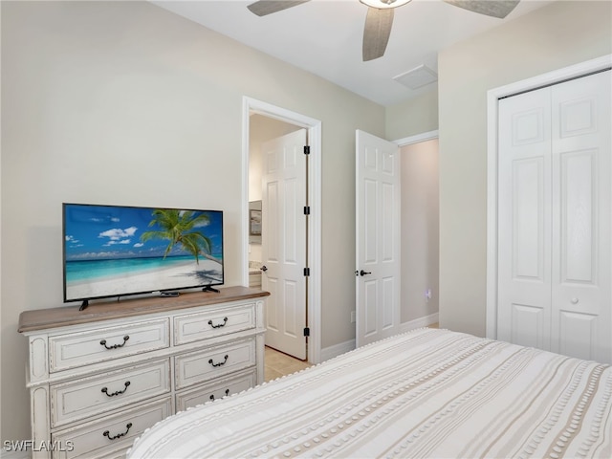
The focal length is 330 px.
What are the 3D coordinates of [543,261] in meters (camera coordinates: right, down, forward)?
(1.66, 0.22, 2.32)

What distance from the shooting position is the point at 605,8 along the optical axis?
2.07 m

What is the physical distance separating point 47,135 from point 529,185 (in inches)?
122

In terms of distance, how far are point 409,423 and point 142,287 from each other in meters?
1.65

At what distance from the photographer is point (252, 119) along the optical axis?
4344 millimetres

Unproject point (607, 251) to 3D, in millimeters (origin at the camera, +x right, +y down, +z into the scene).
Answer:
(1879, 134, 2064)

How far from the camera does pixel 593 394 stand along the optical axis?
1193mm

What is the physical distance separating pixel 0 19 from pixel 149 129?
87 centimetres

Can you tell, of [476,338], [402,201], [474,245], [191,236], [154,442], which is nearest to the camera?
[154,442]

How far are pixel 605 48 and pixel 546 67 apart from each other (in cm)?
31

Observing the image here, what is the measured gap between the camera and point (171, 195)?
2.32 metres

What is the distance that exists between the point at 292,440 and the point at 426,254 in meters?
4.07

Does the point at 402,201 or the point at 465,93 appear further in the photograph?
the point at 402,201

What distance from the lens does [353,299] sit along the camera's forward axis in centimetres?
365

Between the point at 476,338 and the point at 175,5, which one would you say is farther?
the point at 175,5

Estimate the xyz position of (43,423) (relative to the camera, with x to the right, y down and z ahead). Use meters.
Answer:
(-1.20, 0.88, 1.51)

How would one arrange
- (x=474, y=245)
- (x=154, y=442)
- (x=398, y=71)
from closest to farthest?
(x=154, y=442) → (x=474, y=245) → (x=398, y=71)

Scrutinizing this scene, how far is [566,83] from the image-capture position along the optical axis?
2.24 meters

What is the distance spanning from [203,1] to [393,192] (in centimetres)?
255

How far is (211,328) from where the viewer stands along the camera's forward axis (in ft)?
6.73

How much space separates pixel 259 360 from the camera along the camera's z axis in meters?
2.27

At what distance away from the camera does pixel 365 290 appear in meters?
3.39

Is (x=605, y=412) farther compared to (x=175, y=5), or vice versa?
(x=175, y=5)
